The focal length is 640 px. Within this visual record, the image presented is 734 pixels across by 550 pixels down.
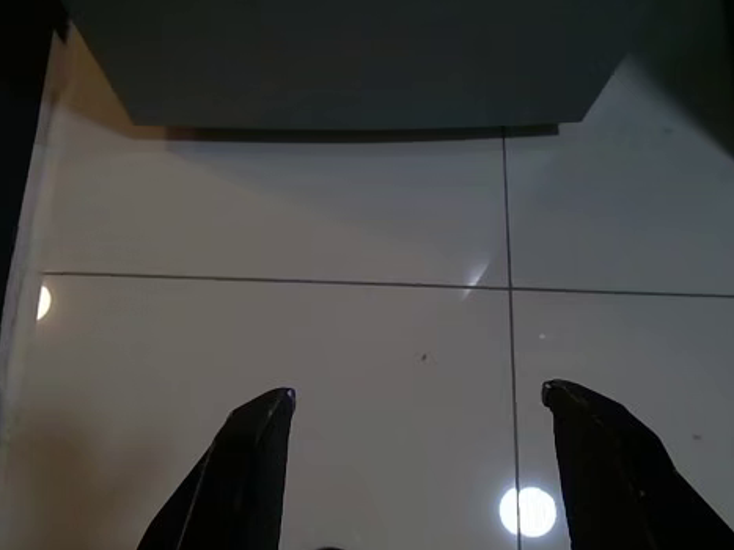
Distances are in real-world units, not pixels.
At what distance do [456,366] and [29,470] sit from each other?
1.410ft

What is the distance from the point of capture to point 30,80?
0.742 meters

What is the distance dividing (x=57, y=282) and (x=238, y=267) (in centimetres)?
19.0

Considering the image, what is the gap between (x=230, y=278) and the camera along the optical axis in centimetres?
67.8

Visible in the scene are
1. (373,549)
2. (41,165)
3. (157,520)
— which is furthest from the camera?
(41,165)

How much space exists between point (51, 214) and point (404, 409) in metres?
0.437

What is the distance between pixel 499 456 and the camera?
0.606m

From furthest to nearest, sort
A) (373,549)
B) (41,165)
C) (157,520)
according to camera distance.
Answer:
(41,165)
(373,549)
(157,520)

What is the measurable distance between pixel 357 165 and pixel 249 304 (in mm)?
203

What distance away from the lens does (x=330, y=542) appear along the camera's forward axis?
1.913 ft

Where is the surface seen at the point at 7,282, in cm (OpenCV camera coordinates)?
(-37.9, 0.7, 65.9)

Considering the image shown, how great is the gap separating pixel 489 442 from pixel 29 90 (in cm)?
65.1

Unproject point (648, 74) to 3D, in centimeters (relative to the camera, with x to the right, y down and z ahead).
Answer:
(34.4, -24.6, 77.7)

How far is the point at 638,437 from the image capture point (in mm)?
87

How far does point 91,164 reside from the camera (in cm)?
71.4

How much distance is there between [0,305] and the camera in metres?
0.651

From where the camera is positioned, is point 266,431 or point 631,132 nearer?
point 266,431

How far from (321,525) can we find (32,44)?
650mm

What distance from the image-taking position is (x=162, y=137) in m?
0.734

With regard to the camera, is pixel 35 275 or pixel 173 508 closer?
pixel 173 508

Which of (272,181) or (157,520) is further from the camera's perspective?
(272,181)

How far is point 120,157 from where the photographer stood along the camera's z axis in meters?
0.719

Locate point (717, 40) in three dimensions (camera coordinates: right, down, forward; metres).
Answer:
(0.442, -0.296, 0.801)
